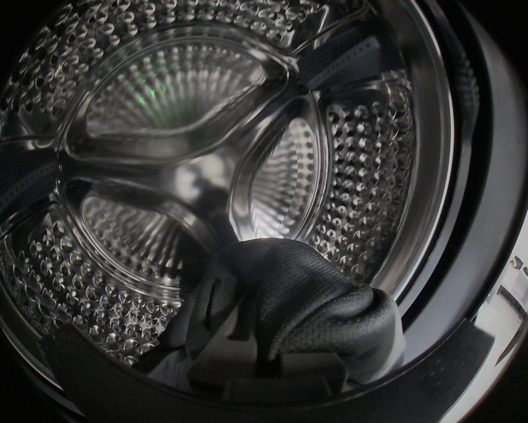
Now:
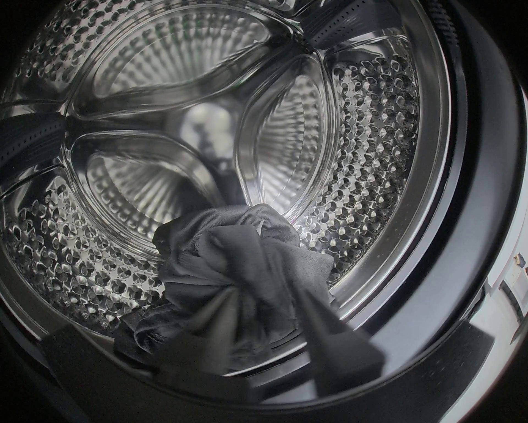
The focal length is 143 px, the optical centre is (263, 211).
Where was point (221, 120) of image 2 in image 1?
[215, 173]
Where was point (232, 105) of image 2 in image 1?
[225, 157]
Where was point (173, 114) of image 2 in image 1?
[166, 168]
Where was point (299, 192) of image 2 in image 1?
[293, 231]
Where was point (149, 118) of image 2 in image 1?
[143, 169]
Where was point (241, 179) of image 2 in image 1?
[236, 228]
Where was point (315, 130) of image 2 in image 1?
[309, 170]
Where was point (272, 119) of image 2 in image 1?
[266, 166]
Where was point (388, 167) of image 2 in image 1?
[381, 212]
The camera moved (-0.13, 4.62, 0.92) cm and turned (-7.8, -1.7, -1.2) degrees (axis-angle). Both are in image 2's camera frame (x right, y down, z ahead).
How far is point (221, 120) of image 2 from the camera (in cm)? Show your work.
Same point in image 1: (215, 173)
Lens distortion: too large to triangulate
Depth by eye ≈ 17.2 cm
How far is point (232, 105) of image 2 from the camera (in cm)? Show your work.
Same point in image 1: (225, 157)
Lens distortion: too large to triangulate
Depth by eye ≈ 16.7 cm
